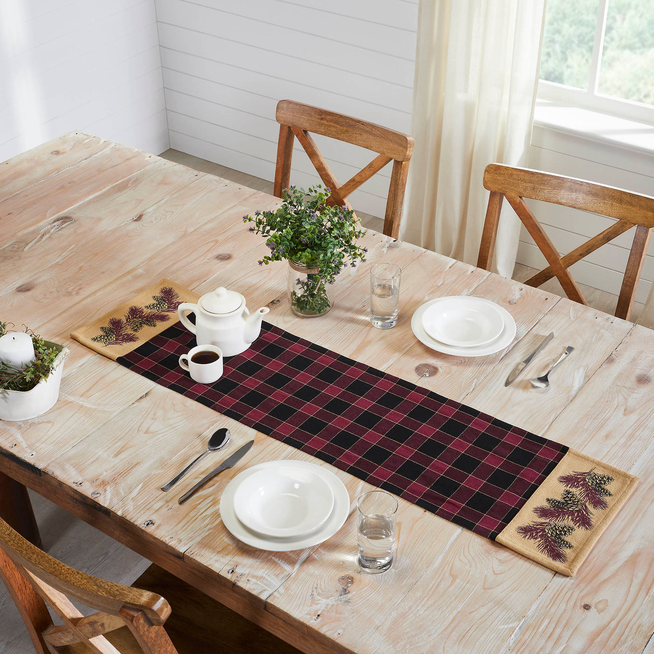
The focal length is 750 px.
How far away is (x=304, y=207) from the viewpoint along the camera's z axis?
158 cm

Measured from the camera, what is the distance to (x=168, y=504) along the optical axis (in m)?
1.24

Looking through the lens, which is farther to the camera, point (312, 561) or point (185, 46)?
point (185, 46)

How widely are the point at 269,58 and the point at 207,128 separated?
24.6 inches

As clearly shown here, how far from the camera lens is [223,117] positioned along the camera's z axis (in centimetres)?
392

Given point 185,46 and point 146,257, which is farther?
point 185,46

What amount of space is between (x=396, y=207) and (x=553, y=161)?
1.14 m

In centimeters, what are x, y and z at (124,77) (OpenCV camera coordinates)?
(-102, -126, 379)

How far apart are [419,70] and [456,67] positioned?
6.1 inches

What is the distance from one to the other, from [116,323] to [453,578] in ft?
3.02

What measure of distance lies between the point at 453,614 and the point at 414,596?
6 cm

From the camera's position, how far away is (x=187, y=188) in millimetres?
2154

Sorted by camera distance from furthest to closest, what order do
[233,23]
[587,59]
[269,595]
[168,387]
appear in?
[233,23]
[587,59]
[168,387]
[269,595]

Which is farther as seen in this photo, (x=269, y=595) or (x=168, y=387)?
(x=168, y=387)

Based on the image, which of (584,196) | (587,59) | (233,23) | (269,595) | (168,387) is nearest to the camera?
(269,595)

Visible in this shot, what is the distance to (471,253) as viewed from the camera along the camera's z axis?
3164 millimetres

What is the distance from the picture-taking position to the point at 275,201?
2.07 m

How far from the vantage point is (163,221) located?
6.57 feet

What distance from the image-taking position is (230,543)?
1180 mm

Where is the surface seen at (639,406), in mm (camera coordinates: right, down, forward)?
(599, 152, 1435)

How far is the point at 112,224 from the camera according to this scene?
78.2 inches

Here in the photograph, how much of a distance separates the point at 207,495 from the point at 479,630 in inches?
19.0

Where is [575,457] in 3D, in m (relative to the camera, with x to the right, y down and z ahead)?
(0.44, 0.23, 1.33)
